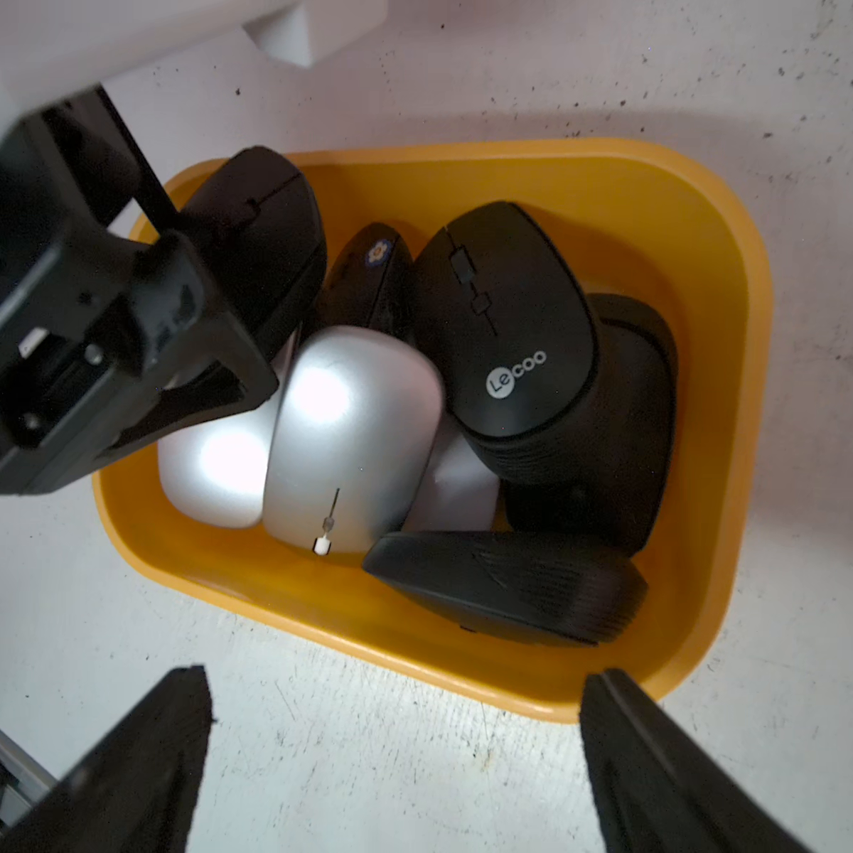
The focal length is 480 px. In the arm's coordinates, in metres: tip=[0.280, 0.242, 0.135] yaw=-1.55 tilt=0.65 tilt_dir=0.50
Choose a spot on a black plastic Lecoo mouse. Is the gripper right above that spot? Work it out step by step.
Black plastic Lecoo mouse: pixel (515, 333)
Where the gripper would land: (474, 614)
Offset right in the image: about 0.015 m
Offset up in the image: about 0.085 m
Image right, in the arm's axes = (cos(yaw), sin(yaw)) = (cos(-1.55), sin(-1.55)) = (0.021, -1.000)
Image up, in the arm's axes = (-sin(yaw), cos(yaw)) = (1.000, 0.021)
Move = offset right * image right + offset up * image up = 0.015 * (0.021, -1.000) + 0.085 * (1.000, 0.021) = (0.085, -0.013) m
Goal = tip + move = (0.280, 0.242) + (0.085, -0.013) = (0.365, 0.229) m
Distance to move = sqrt(0.085^2 + (-0.013)^2) = 0.086 m
Lined up (within 0.02 m)? 0.086 >= 0.02, so no
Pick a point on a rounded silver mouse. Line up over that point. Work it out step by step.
Rounded silver mouse: pixel (347, 437)
Where the gripper would land: (474, 614)
Offset right in the image: about -0.045 m
Offset up in the image: about 0.054 m
Image right, in the arm's axes = (cos(yaw), sin(yaw)) = (cos(-1.55), sin(-1.55)) = (0.021, -1.000)
Image up, in the arm's axes = (-sin(yaw), cos(yaw)) = (1.000, 0.021)
Move = offset right * image right + offset up * image up = -0.045 * (0.021, -1.000) + 0.054 * (1.000, 0.021) = (0.053, 0.046) m
Goal = tip + move = (0.280, 0.242) + (0.053, 0.046) = (0.333, 0.288) m
Distance to move = sqrt(0.053^2 + 0.046^2) = 0.070 m
Lined up before the move (within 0.02 m)? 0.070 >= 0.02, so no
